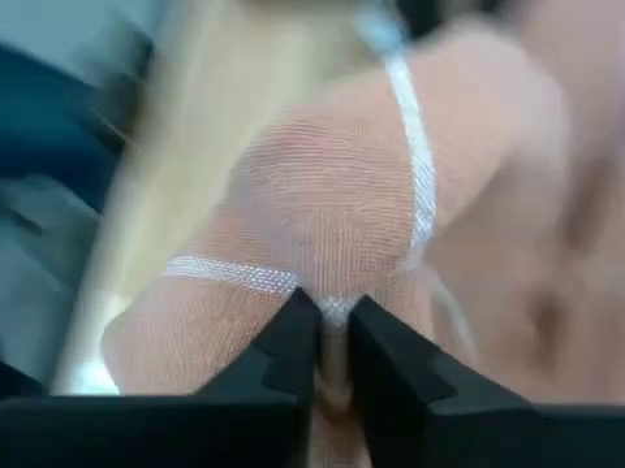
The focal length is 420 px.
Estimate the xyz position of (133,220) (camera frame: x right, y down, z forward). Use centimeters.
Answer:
(-12.8, -1.0, 29.5)

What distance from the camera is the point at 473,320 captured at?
27.1 cm

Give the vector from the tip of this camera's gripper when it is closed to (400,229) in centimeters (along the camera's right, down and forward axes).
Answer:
(1.8, -2.0, 0.3)

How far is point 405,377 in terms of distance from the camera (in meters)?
0.068

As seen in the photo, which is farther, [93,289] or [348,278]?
[93,289]

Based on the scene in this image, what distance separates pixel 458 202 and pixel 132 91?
0.245 metres

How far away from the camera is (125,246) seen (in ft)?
0.951

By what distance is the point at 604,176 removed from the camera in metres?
0.298

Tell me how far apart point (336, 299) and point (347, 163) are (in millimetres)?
37

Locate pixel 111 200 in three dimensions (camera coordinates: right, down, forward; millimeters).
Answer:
(-146, -24, 299)

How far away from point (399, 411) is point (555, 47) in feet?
1.140

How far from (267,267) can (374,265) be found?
27 millimetres

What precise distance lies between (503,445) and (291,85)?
0.307 metres

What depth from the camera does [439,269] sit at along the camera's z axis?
276 millimetres

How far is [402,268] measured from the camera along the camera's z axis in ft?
0.364

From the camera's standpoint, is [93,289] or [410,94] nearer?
[410,94]

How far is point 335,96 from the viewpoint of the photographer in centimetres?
12.6

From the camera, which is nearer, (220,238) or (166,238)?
(220,238)

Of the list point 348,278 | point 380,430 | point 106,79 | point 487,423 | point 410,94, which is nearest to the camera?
point 487,423

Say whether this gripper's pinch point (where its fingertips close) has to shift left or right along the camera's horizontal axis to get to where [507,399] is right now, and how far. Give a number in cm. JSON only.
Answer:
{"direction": "right", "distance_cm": 2.2}

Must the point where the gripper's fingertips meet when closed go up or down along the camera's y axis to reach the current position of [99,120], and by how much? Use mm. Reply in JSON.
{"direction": "up", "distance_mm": 91}

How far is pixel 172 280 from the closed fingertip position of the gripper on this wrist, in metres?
0.044

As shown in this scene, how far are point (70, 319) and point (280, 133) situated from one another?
24.1 cm

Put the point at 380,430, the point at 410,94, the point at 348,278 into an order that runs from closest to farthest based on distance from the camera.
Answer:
the point at 380,430 → the point at 348,278 → the point at 410,94

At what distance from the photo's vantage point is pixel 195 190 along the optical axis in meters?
0.299

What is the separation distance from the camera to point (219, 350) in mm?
103

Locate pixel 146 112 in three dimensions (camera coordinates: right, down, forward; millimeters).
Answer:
(-124, -91, 308)
